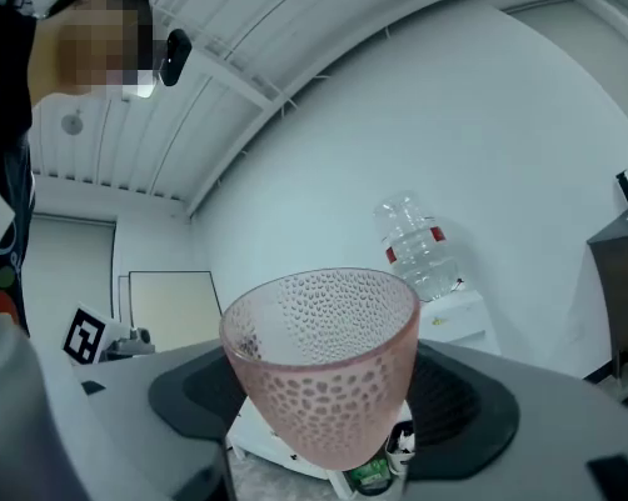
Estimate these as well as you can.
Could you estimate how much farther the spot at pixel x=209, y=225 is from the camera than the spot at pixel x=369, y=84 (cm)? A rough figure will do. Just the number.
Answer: 122
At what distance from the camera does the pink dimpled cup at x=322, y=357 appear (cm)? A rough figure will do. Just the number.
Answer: 10
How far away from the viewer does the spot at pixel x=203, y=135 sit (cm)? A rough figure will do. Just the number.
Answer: 157
